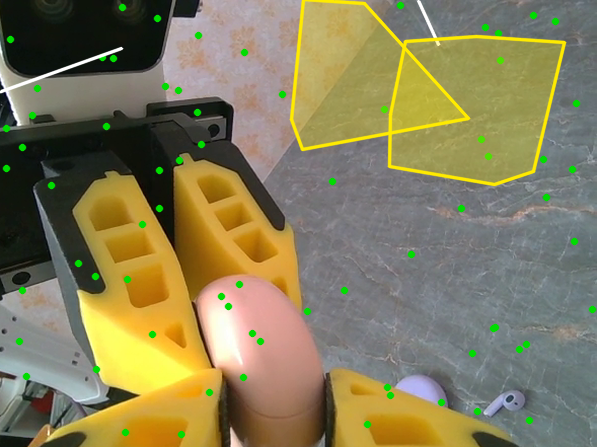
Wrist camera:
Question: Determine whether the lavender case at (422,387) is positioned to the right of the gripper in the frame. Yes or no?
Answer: Yes

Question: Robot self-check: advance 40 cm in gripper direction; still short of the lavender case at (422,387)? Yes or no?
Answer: No

